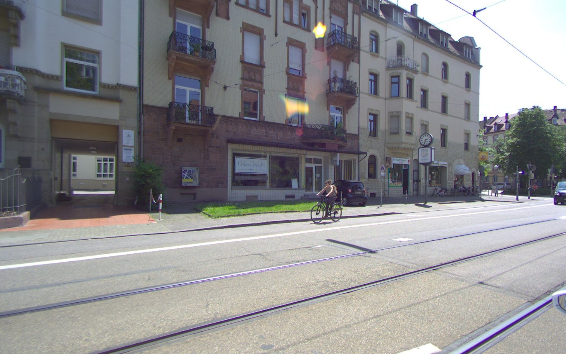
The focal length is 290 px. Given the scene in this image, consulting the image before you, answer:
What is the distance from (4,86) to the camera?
39.4 ft

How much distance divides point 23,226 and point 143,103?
27.9 ft

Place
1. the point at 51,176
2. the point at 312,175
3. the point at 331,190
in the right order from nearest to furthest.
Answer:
the point at 331,190 → the point at 51,176 → the point at 312,175

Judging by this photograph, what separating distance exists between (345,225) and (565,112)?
94576 mm

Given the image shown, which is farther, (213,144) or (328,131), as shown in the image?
(328,131)

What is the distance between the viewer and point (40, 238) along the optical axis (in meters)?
7.37

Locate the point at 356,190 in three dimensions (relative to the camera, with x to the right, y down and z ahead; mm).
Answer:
(4364, 644, 17793)

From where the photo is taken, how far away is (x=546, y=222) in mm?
10960

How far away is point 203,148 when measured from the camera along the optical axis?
17033 mm

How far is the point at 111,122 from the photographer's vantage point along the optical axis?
47.0 ft

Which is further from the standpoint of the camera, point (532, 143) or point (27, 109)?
point (532, 143)

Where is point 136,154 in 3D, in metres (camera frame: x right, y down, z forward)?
(-7.34, -1.19, 14.37)

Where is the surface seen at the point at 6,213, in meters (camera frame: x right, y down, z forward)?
(-8.18, 0.97, 8.52)

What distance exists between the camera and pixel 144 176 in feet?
42.4

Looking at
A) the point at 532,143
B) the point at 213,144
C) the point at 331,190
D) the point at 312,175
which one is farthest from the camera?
the point at 532,143

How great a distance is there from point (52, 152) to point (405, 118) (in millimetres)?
25728

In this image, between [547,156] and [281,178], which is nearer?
[281,178]

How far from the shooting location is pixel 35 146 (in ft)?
41.8

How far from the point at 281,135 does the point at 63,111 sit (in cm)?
1201

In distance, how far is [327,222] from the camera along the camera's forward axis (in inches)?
413

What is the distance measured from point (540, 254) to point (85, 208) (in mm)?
15466

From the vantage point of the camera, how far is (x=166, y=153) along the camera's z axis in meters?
15.9

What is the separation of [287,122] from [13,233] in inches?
624
